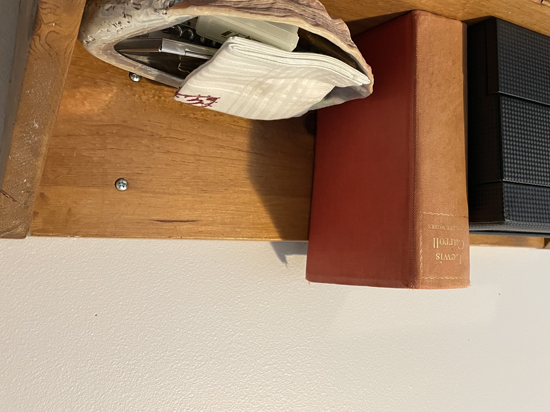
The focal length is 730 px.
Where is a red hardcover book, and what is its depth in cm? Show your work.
Position in the image: (396, 166)
Opposite edges: (376, 286), (421, 13)
Span in pixels = √((421 − 376)² + (286 − 13)²) = 277 px
Physical span ≈ 20.6 cm
Distance from the camera = focal length × physical span / span in pixels = 730 × 20.6 / 277 = 54.3 cm
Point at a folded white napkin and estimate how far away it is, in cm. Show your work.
Position in the image: (265, 81)
Opposite edges: (180, 87), (367, 77)
Span in pixels = √((367 − 180)² + (87 − 77)²) = 187 px
Physical span ≈ 12.3 cm
Distance from the camera = focal length × physical span / span in pixels = 730 × 12.3 / 187 = 48.0 cm
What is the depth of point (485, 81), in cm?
57.3
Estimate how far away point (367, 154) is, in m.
0.560
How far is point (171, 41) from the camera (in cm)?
47.2
